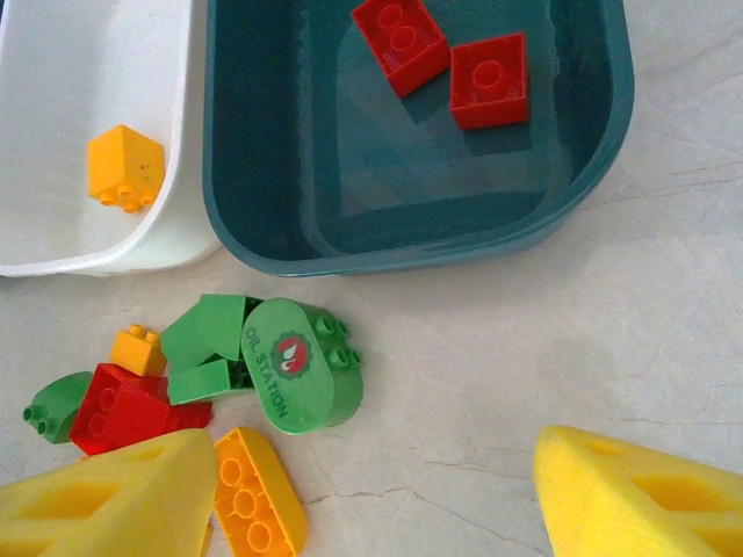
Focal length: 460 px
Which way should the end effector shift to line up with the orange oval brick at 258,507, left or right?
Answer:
left
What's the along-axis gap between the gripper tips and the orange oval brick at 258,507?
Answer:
roughly 7.3 cm
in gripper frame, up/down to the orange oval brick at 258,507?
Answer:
down by 11.4 cm
